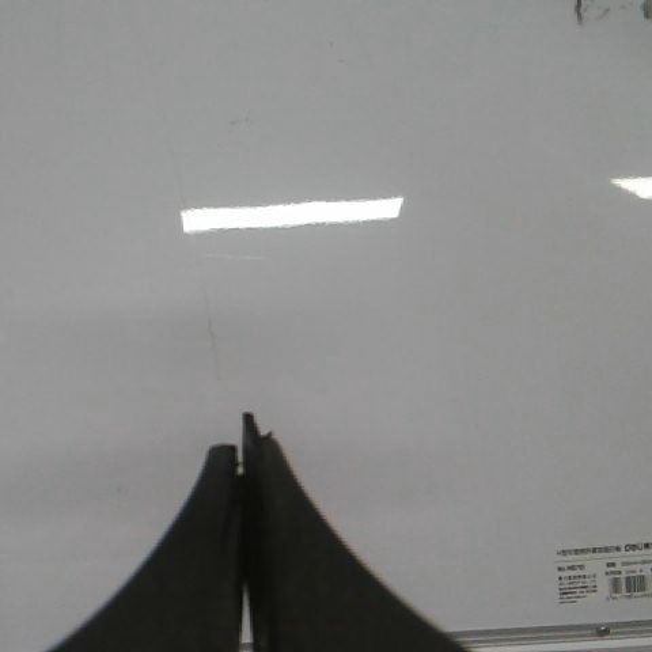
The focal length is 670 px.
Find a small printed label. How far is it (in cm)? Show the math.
Position in the image: (594, 573)
Edges: (606, 544), (610, 599)
Apparent size = √((610 - 606)² + (599 - 544)²) = 55 px
Real size ≈ 2.8 cm
Depth = focal length × real size / apparent size = 670 × 2.8 / 55 = 34.1 cm
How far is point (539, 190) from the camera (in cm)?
30.6
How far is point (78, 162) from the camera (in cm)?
30.8
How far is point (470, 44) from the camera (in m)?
0.303
